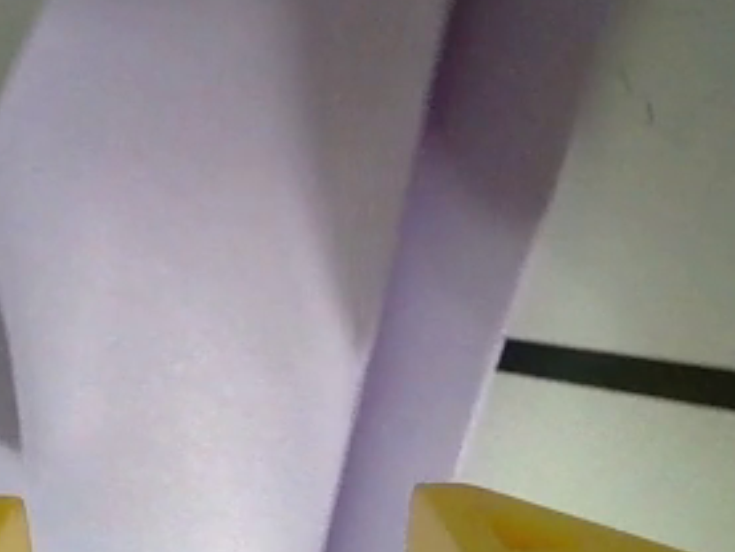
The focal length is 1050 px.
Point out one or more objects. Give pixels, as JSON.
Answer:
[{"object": "curled paper", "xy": [258, 256]}]

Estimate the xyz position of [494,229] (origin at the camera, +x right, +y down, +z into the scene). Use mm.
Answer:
(13, -5, 114)

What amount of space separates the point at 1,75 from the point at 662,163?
128 millimetres

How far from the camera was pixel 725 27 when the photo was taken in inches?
3.78

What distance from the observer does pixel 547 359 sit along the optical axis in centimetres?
11.5

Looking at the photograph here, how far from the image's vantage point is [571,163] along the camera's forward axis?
109mm

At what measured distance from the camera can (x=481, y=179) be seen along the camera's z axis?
0.114m

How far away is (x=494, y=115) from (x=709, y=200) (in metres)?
0.023

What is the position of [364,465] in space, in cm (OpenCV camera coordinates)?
(-0.1, 2.2, 12.5)

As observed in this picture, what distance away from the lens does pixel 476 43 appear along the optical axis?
112mm

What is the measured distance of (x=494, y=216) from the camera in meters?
0.114

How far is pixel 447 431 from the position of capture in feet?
0.401

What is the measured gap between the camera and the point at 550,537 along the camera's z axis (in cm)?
8.4

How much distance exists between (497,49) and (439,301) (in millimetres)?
28
